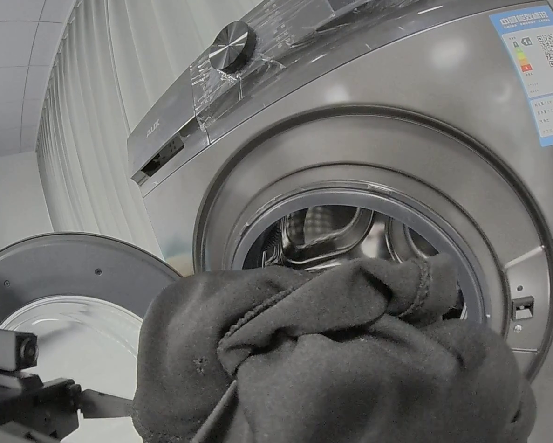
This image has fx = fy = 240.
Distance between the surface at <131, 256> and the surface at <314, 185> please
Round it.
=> Straight line: 26 centimetres.
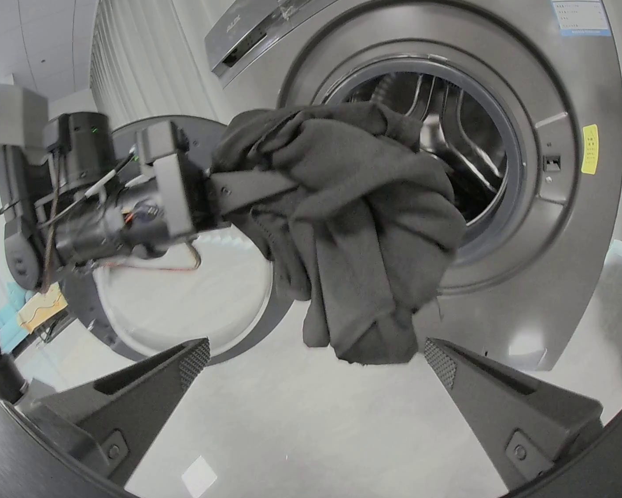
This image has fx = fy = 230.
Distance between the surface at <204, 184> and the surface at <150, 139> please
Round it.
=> Straight line: 6 centimetres.
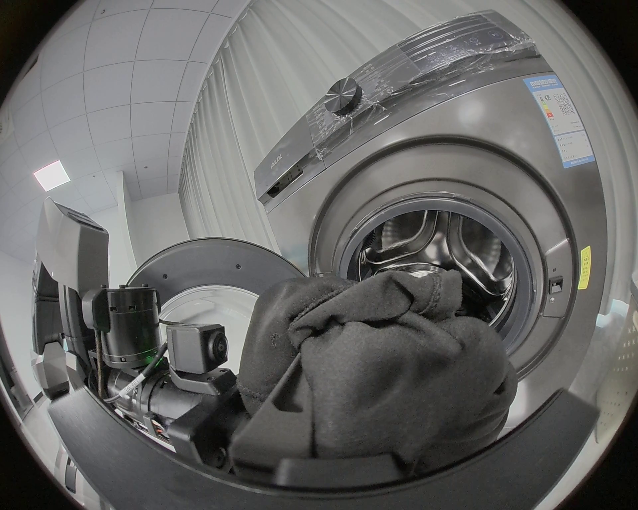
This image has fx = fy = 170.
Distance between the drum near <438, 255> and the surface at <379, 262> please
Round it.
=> Straight line: 20 centimetres.
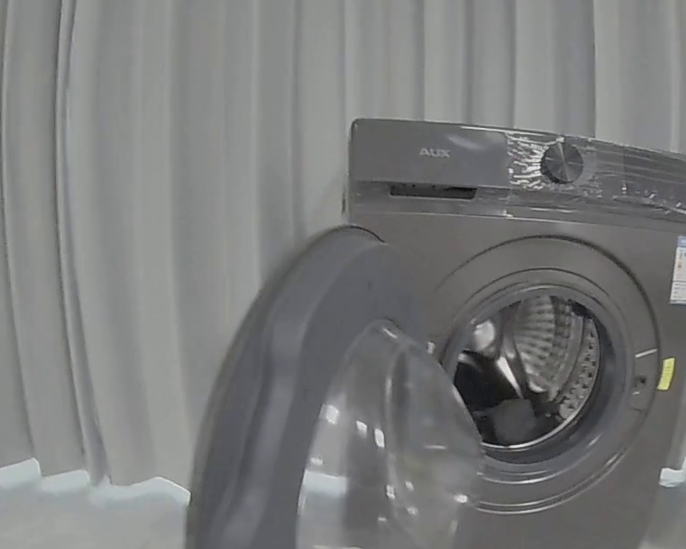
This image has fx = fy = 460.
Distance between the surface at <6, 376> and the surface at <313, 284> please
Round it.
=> Straight line: 119 centimetres.
